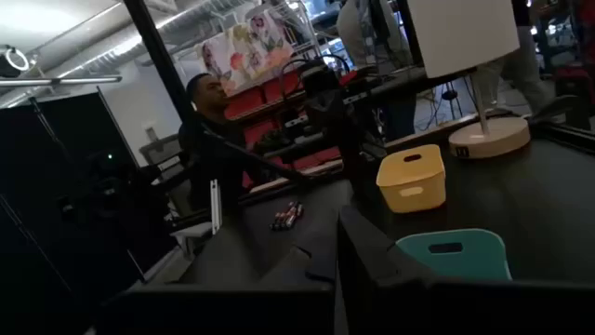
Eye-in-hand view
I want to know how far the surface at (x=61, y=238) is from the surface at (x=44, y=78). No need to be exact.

around 3.0 m

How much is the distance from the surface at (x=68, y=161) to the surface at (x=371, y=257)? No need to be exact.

around 2.3 m

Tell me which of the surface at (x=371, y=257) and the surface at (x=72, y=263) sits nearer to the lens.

the surface at (x=371, y=257)

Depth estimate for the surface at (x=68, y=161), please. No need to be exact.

around 1.9 m

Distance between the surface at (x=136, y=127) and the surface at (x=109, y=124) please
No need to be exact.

around 1.8 m

